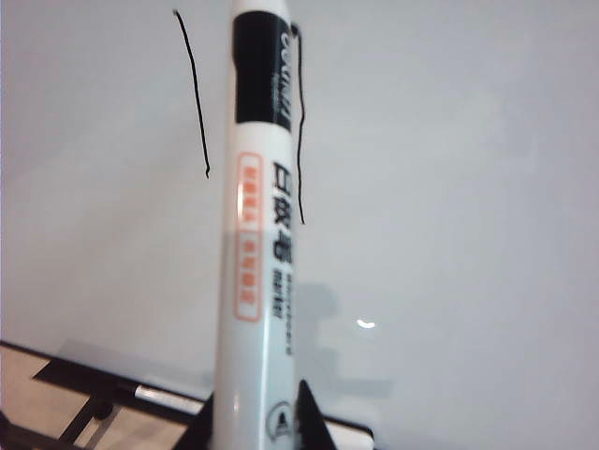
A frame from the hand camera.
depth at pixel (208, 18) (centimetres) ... 27
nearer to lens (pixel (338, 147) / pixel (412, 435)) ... pixel (338, 147)
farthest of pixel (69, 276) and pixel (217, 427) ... pixel (69, 276)
